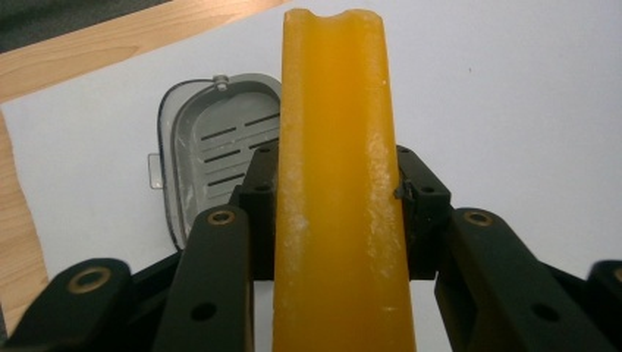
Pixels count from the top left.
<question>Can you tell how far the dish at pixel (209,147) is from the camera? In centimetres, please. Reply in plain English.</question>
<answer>In this image, the depth of the dish at pixel (209,147) is roughly 21.0 centimetres.</answer>
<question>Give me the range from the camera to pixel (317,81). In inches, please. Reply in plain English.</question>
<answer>Pixel (317,81) lies at roughly 3.7 inches from the camera.</answer>
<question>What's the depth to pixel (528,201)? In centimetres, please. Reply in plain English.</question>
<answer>Seen from the camera, pixel (528,201) lies at a depth of 24.6 centimetres.</answer>
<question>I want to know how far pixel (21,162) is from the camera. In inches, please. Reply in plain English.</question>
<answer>Pixel (21,162) sits 9.0 inches from the camera.</answer>
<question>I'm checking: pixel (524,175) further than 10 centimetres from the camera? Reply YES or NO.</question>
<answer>YES.</answer>
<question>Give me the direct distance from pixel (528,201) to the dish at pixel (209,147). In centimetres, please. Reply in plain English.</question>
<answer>Going straight from pixel (528,201) to the dish at pixel (209,147) covers 24.3 centimetres.</answer>
